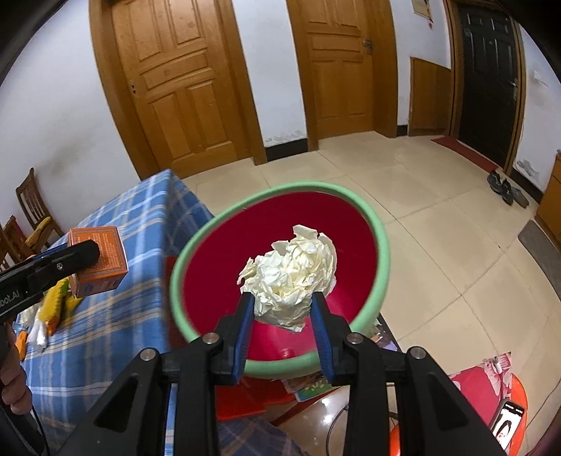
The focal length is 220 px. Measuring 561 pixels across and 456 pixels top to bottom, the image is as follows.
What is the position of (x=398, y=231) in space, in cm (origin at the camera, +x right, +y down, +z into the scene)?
(56.1, -5.9, 92.0)

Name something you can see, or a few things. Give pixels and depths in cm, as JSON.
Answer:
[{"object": "green-rimmed bin", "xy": [382, 260], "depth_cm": 17.8}, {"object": "blue checked tablecloth", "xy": [116, 316], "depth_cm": 16.8}]

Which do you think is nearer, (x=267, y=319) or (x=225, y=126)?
(x=267, y=319)

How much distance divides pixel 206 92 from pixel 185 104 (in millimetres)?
183

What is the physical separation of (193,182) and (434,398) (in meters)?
1.81

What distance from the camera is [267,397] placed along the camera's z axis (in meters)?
0.31

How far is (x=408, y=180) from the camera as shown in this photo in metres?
1.20

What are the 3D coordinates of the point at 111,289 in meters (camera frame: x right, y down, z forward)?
(-0.150, 0.040, 0.143)

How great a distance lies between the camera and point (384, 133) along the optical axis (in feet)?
5.82

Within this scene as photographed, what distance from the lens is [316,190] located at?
0.27m

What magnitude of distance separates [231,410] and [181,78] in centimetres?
181.7

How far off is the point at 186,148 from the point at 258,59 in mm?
905

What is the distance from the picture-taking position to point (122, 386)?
0.146ft

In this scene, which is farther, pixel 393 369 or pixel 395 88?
pixel 395 88

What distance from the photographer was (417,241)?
33.73 inches

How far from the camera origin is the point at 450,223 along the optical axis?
0.89 m

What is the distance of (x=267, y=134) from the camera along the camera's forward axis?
143.9cm

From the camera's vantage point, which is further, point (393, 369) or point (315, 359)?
point (315, 359)
